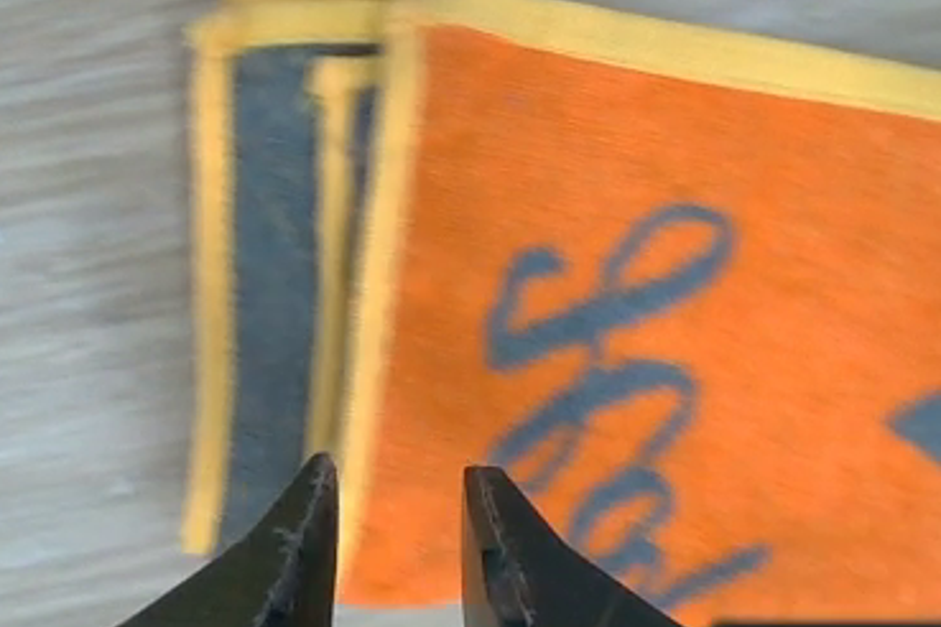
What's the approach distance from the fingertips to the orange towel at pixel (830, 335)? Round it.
The orange towel at pixel (830, 335): 6 cm.

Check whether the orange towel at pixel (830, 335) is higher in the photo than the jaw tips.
Yes.

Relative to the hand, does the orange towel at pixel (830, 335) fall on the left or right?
Hmm, right.

